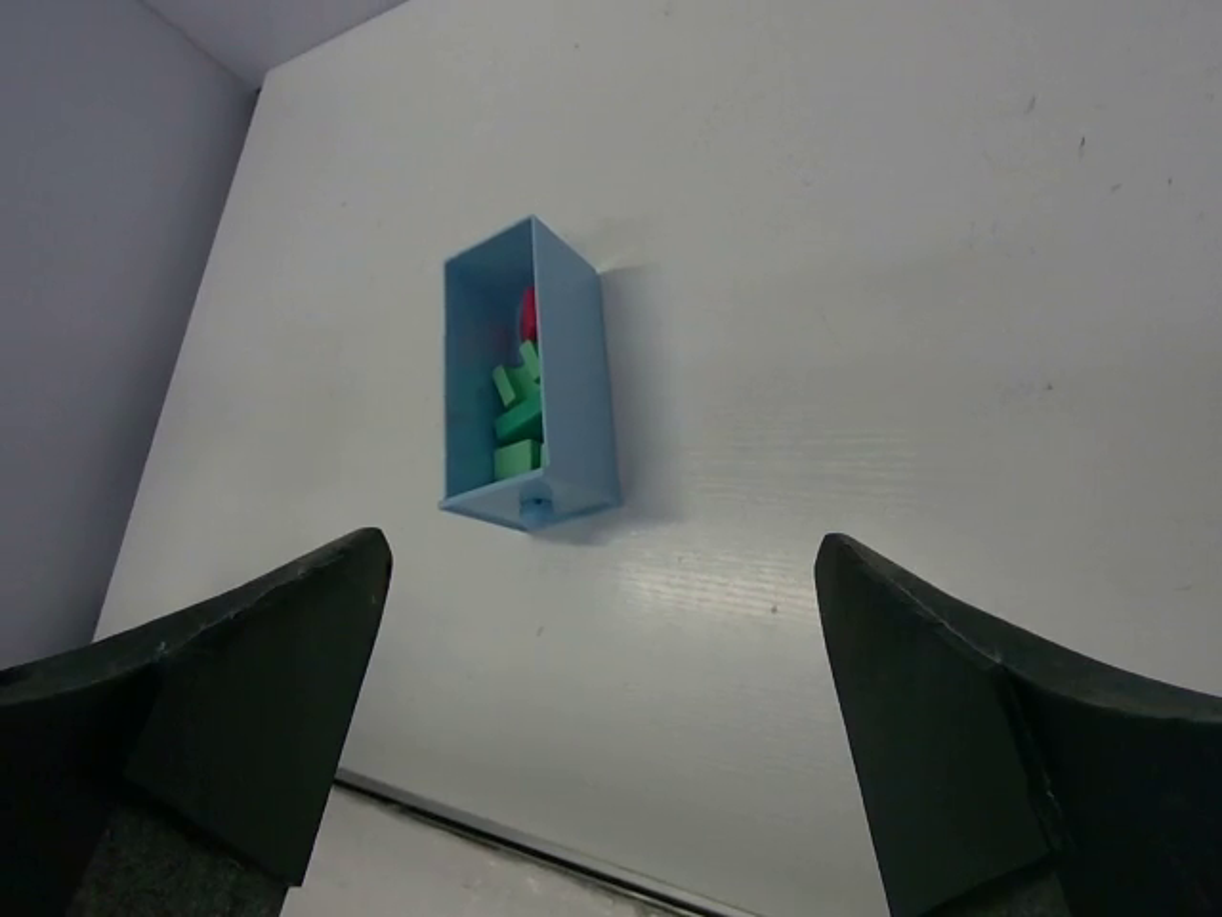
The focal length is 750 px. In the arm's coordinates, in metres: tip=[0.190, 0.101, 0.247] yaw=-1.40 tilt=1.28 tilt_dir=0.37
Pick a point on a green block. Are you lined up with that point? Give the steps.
Green block: at (520, 421)
Where the gripper would land if lowered vertically: (906, 646)
Error right in the image ≈ -0.198 m
Error up in the image ≈ 0.139 m
Image right, in the arm's axes = (cos(yaw), sin(yaw)) = (cos(-1.40), sin(-1.40)) = (0.170, -0.985)
Image up, in the arm's axes = (-sin(yaw), cos(yaw)) = (0.985, 0.170)
Move = error right * image right + error up * image up = -0.198 * (0.170, -0.985) + 0.139 * (0.985, 0.170) = (0.103, 0.219) m
Target = tip + move = (0.190, 0.101) + (0.103, 0.219) = (0.293, 0.320) m
Distance to move = sqrt(0.103^2 + 0.219^2) = 0.242 m
Lined up (within 0.02 m)? 0.242 >= 0.02, so no
